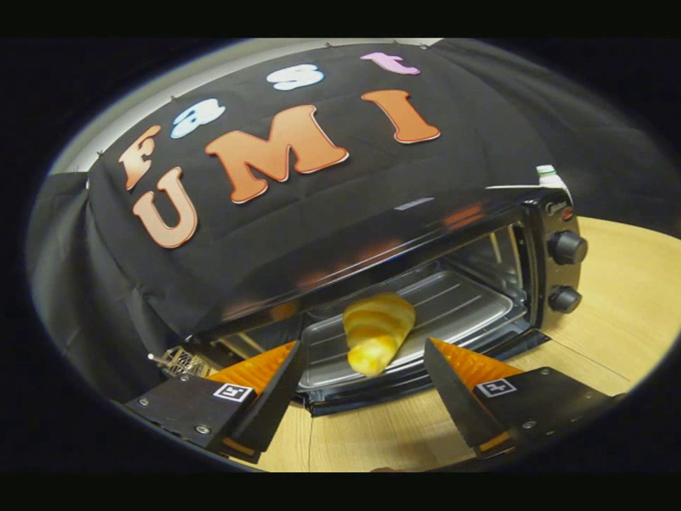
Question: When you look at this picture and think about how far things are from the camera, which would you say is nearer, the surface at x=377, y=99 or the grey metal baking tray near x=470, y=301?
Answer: the grey metal baking tray near x=470, y=301

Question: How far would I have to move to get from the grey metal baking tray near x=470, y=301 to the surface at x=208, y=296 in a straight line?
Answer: 890 mm

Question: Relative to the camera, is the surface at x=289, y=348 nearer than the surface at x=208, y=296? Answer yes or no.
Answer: yes

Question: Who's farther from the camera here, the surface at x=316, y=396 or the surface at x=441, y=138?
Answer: the surface at x=441, y=138

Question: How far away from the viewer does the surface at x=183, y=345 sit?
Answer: 149 mm

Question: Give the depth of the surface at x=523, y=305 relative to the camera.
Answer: 154 mm

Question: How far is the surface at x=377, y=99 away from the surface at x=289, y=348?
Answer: 803 mm

